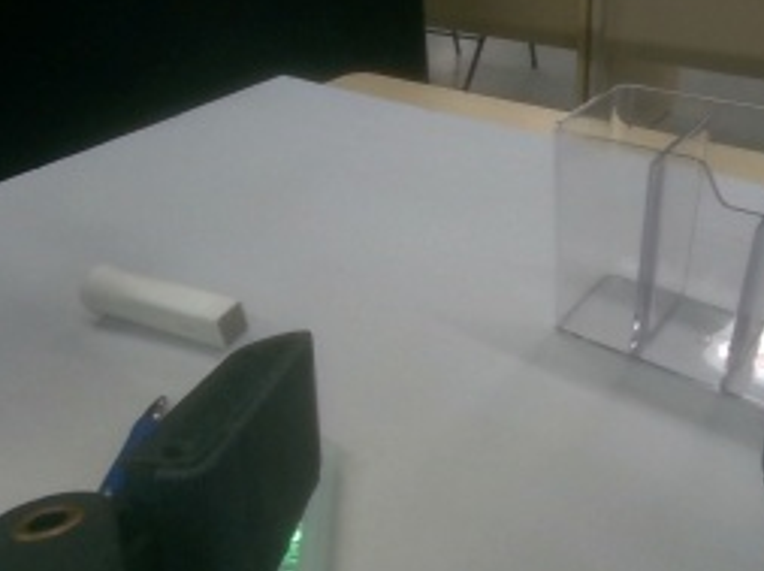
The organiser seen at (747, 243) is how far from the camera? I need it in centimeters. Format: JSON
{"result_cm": 23.2}
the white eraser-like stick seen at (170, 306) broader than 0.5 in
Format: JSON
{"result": true}
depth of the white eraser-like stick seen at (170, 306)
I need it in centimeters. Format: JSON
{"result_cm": 31.9}
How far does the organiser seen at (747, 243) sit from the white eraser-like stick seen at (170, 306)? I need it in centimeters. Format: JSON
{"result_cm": 26.1}
